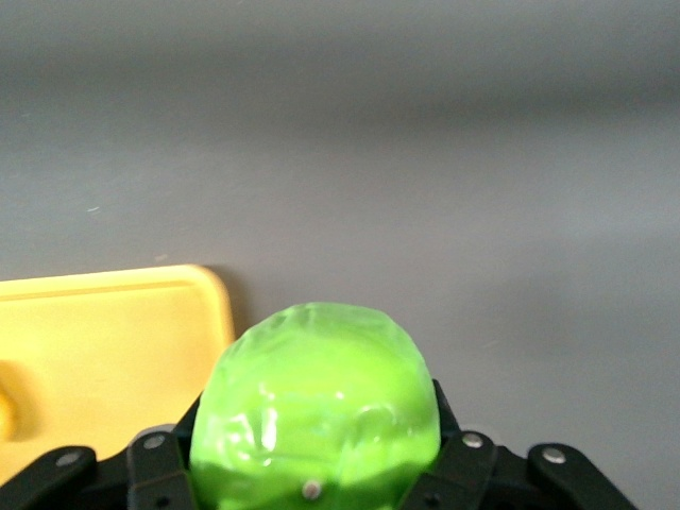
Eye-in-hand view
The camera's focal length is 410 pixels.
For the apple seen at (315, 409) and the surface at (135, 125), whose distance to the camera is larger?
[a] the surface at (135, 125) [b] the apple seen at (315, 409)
a
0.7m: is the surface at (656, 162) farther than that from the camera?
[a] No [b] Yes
a
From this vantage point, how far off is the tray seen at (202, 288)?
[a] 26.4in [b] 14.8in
b
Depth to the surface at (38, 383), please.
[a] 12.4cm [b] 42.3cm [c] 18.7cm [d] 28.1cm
b
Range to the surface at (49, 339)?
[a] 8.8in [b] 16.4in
b
